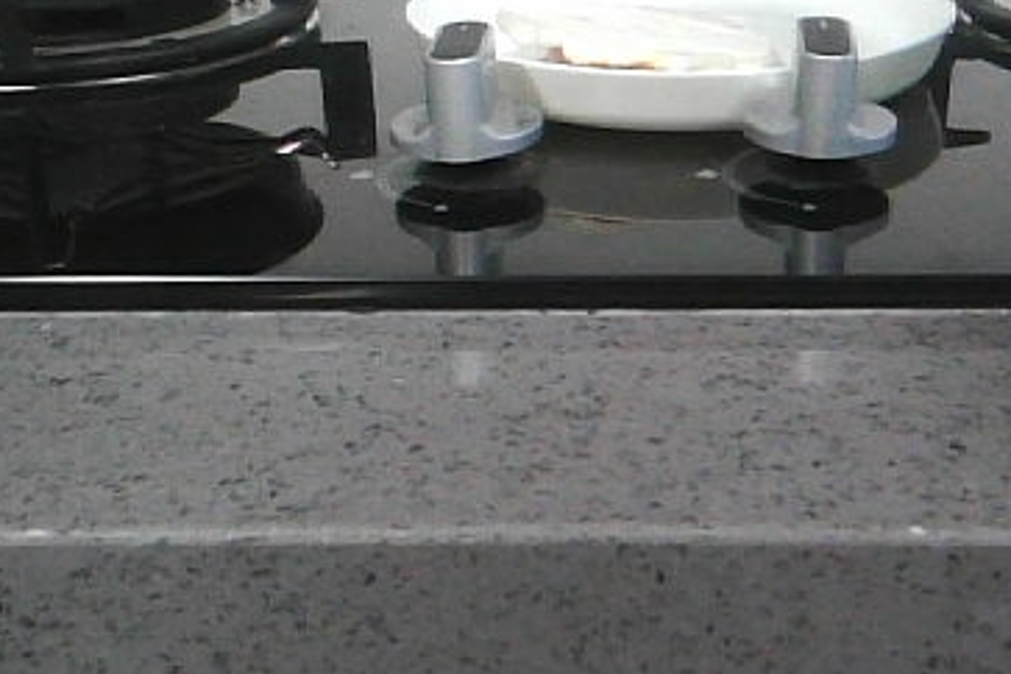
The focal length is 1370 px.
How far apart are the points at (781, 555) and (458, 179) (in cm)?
16.5
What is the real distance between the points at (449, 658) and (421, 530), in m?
0.03
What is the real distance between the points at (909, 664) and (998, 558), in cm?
2.6
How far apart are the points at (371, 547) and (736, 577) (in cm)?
6.2
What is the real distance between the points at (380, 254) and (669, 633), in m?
0.65
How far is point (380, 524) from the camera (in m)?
0.23
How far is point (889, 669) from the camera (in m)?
0.24
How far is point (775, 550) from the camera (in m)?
0.23
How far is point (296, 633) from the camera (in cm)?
24.0
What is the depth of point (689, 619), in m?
0.24
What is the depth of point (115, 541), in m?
0.23
